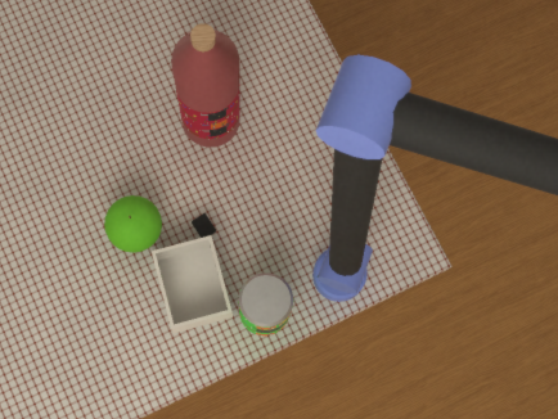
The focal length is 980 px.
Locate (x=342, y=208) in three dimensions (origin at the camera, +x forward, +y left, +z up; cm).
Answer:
(100.9, -6.5, 0.1)

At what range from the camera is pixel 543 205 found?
7.125ft

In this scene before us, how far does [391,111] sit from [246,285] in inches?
23.45

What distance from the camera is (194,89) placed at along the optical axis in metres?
1.256

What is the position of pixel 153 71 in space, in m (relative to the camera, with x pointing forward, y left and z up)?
(1.510, 0.193, 0.212)

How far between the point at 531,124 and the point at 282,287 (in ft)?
3.584

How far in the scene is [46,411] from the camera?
1.381 m

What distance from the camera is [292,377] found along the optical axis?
206.2cm

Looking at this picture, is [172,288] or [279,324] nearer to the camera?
[279,324]

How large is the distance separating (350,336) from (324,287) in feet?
2.320

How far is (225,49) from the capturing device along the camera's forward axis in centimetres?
123.9

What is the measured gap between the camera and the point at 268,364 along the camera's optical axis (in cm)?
206.6

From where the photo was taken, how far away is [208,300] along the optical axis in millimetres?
1425

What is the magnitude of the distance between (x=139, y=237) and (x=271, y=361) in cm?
76.6

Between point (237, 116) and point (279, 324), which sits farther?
point (237, 116)

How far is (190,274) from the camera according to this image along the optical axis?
1433 millimetres
